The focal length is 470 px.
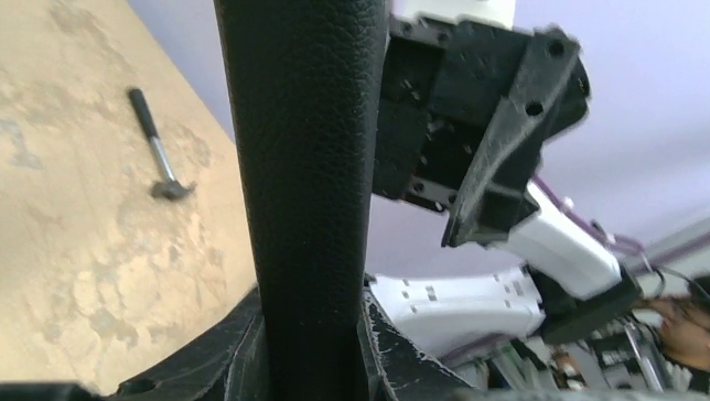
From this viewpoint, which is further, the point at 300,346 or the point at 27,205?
the point at 27,205

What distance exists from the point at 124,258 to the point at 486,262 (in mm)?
557

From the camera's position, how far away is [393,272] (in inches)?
32.58

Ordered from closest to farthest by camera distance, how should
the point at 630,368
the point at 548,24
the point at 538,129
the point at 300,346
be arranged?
the point at 300,346 < the point at 538,129 < the point at 548,24 < the point at 630,368

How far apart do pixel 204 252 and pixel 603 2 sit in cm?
60.1

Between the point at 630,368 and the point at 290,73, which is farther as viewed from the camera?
the point at 630,368

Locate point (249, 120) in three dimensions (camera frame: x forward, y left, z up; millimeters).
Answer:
(79, 18, 13)

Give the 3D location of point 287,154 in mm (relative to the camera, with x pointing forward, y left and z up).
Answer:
(82, 12, 8)

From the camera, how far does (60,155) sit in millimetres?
463

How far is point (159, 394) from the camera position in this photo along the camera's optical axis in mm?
64

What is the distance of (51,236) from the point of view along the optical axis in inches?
16.04

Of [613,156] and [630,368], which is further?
[630,368]

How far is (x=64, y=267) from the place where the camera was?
0.40 m

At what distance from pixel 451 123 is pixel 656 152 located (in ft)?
1.85

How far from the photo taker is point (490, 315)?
1.670 feet

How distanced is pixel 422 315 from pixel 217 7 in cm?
45.8

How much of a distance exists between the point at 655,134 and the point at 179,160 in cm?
65.2

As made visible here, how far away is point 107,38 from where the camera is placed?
632 millimetres

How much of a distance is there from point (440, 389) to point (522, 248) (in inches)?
15.33

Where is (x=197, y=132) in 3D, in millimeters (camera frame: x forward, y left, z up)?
(694, 232, 99)

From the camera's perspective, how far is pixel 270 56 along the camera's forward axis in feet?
0.24

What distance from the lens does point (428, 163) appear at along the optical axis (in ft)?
0.84

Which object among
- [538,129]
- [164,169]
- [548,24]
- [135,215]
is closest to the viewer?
[538,129]
